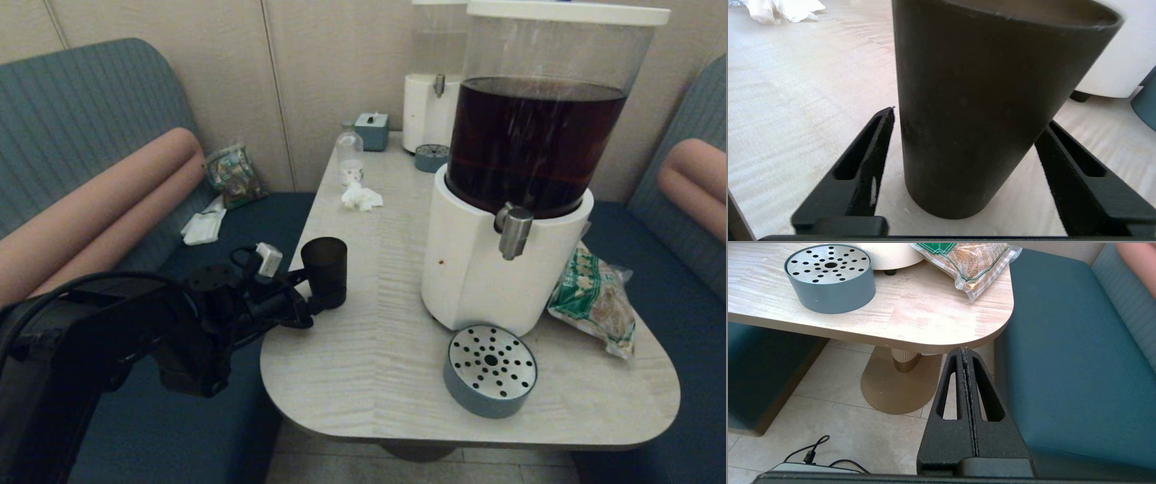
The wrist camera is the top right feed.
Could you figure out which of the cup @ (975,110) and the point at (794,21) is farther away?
the point at (794,21)
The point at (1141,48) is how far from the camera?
0.221 m
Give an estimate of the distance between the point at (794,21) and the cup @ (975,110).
0.385 m
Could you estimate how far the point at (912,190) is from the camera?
0.147 m
